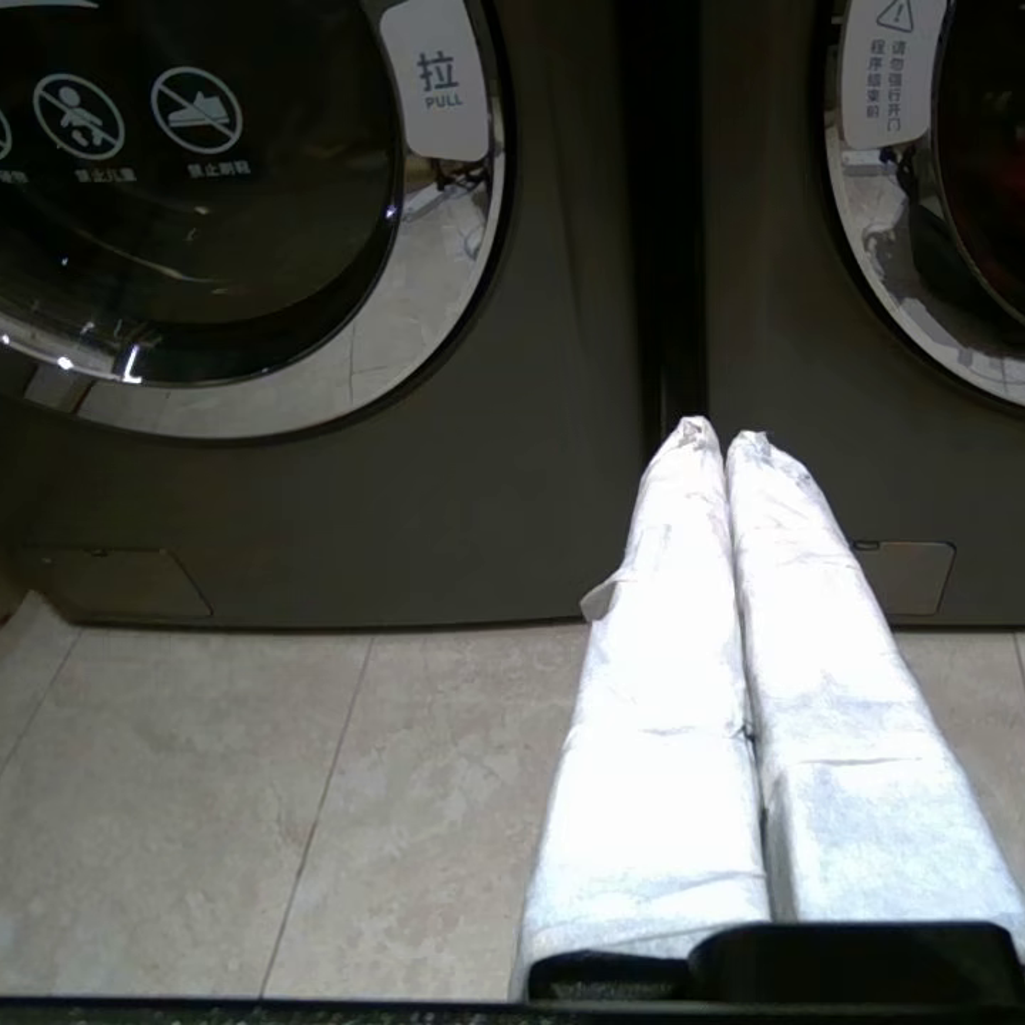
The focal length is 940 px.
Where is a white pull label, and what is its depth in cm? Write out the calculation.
Location: (432, 125)
Edges: (398, 90), (482, 71)
Apparent size = sqrt((482 - 398)^2 + (90 - 71)^2) = 86 px
Actual size: about 5.5 cm
Depth = focal length * actual size / apparent size = 940 * 5.5 / 86 = 60.1 cm
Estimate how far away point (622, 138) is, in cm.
63.1
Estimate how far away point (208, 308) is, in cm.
71.7
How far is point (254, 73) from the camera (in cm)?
58.4
